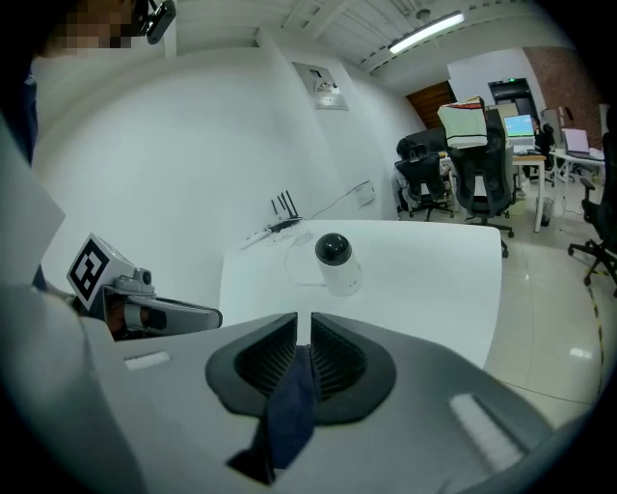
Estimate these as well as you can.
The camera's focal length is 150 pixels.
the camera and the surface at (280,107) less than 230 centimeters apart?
yes
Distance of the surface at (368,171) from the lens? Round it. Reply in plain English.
Somewhere near 138 centimeters.
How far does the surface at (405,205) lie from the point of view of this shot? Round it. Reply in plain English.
About 212 centimeters from the camera.
